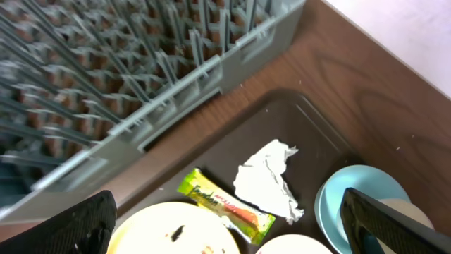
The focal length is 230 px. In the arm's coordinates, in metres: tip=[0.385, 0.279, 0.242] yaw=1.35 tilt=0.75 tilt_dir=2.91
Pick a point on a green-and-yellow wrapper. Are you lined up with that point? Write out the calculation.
Green-and-yellow wrapper: at (251, 221)
Where the gripper would land if it went straight down: (222, 204)
Gap right in the picture ≈ 0.040 m
Gap up in the picture ≈ -0.022 m
Picture right, in the arm's axes = (cos(yaw), sin(yaw)) = (cos(1.35), sin(1.35)) = (0.219, 0.976)
Picture up, in the arm's axes = (-sin(yaw), cos(yaw)) = (-0.976, 0.219)
Move = gap right × picture right + gap up × picture up = 0.040 × (0.219, 0.976) + (-0.022) × (-0.976, 0.219) = (0.030, 0.034) m
Target = tip + move = (0.385, 0.279) + (0.030, 0.034) = (0.415, 0.313) m
Distance to move = √(0.030² + 0.034²) = 0.045 m
Lined up (within 0.02 m)? 0.045 ≥ 0.02, so no
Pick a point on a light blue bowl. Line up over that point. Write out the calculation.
Light blue bowl: at (362, 177)
Where the gripper would land if it went straight down: (222, 204)
Gap right in the picture ≈ 0.184 m
Gap up in the picture ≈ 0.035 m
Picture right, in the arm's axes = (cos(yaw), sin(yaw)) = (cos(1.35), sin(1.35)) = (0.219, 0.976)
Picture up, in the arm's axes = (-sin(yaw), cos(yaw)) = (-0.976, 0.219)
Move = gap right × picture right + gap up × picture up = 0.184 × (0.219, 0.976) + 0.035 × (-0.976, 0.219) = (0.006, 0.187) m
Target = tip + move = (0.385, 0.279) + (0.006, 0.187) = (0.391, 0.466) m
Distance to move = √(0.006² + 0.187²) = 0.187 m
Already lined up (within 0.02 m)? 0.187 ≥ 0.02, so no
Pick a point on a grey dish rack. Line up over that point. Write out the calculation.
Grey dish rack: at (115, 63)
Where the gripper would land if it went straight down: (222, 204)
Gap right in the picture ≈ -0.179 m
Gap up in the picture ≈ 0.217 m
Picture right, in the arm's axes = (cos(yaw), sin(yaw)) = (cos(1.35), sin(1.35)) = (0.219, 0.976)
Picture up, in the arm's axes = (-sin(yaw), cos(yaw)) = (-0.976, 0.219)
Move = gap right × picture right + gap up × picture up = -0.179 × (0.219, 0.976) + 0.217 × (-0.976, 0.219) = (-0.251, -0.127) m
Target = tip + move = (0.385, 0.279) + (-0.251, -0.127) = (0.134, 0.152) m
Distance to move = √((-0.251)² + (-0.127)²) = 0.281 m
Already lined up (within 0.02 m)? 0.281 ≥ 0.02, so no
